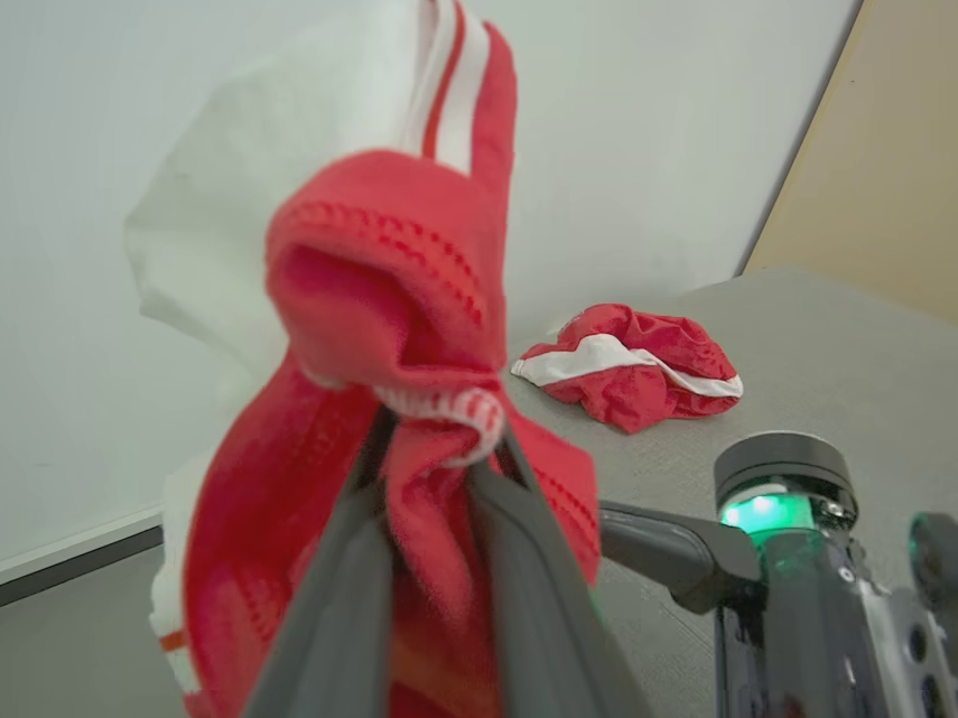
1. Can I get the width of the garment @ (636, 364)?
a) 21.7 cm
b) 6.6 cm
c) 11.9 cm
c
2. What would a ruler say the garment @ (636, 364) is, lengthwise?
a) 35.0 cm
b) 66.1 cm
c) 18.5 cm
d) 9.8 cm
c
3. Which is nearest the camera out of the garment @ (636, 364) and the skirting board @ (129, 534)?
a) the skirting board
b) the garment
b
